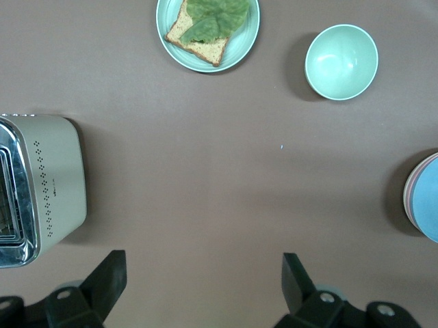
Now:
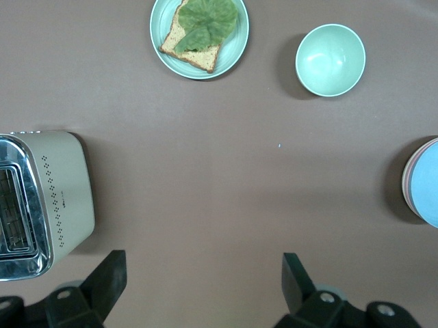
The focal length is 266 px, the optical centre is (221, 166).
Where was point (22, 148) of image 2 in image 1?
[13, 132]
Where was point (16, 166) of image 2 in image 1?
[5, 150]
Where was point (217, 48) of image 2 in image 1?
[225, 41]
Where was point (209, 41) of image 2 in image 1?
[217, 33]
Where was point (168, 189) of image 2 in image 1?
[164, 184]
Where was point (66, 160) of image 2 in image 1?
[60, 147]
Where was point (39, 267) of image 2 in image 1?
[25, 256]
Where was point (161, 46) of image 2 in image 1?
[166, 35]
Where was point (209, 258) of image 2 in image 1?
[201, 257]
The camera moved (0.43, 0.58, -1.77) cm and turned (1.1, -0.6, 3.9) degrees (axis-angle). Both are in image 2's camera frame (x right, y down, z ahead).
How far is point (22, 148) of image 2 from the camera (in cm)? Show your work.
Same point in image 1: (13, 132)
Lens distortion: small
With the camera's turn undone = (13, 132) rotated by (-1.1, 0.6, -3.9) degrees = (16, 151)
Parallax in x = 16 - 22 = -6 px, too small to triangulate
Depth by eye ~ 41.6 cm
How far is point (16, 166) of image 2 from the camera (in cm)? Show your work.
Same point in image 1: (5, 150)
Lens distortion: small
With the camera's turn undone = (5, 150) rotated by (-1.1, 0.6, -3.9) degrees = (9, 170)
Parallax in x = 9 - 16 = -7 px, too small to triangulate
Depth by eye ~ 41.7 cm
